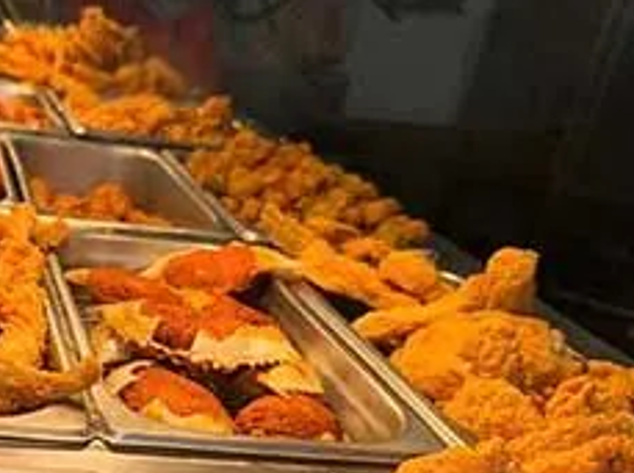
The photo places the fried chicken piece at <483, 355> at a depth of 1044 mm.
Measured from the camera, the point at <538, 40> is 1442 mm away.
The distance separating the fried chicken piece at <483, 355> and the point at <502, 197> is roughly 442 mm.
As far as I can tell, the point at <195, 275> is 1180 mm from the camera.
Looking through the camera, the point at <502, 197> is about 1455 mm away.
